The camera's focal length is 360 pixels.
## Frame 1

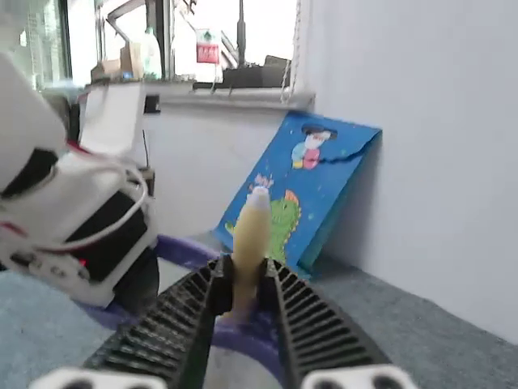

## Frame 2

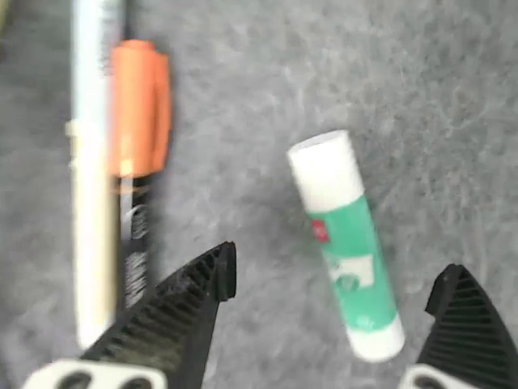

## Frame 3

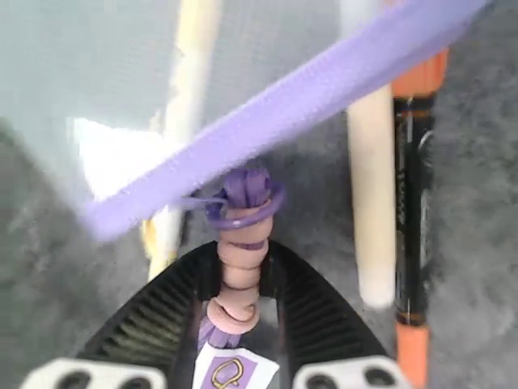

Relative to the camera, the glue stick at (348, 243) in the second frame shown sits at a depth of 12.3 cm.
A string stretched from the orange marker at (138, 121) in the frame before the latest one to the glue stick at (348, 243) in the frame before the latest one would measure 8.2 cm.
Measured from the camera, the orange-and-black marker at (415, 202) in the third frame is 11.2 cm away.
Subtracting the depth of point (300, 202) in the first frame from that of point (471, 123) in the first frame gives -12.0 cm.
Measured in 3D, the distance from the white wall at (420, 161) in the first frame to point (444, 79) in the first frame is 10.2 cm.
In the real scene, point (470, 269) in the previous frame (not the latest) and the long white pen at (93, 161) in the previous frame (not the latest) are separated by 14.9 cm, point to point.
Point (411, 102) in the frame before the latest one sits 13.5 cm from the camera.
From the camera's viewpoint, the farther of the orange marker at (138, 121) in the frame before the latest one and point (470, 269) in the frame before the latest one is point (470, 269) in the frame before the latest one.
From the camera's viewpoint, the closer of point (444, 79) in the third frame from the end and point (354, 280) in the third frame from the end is point (444, 79) in the third frame from the end.
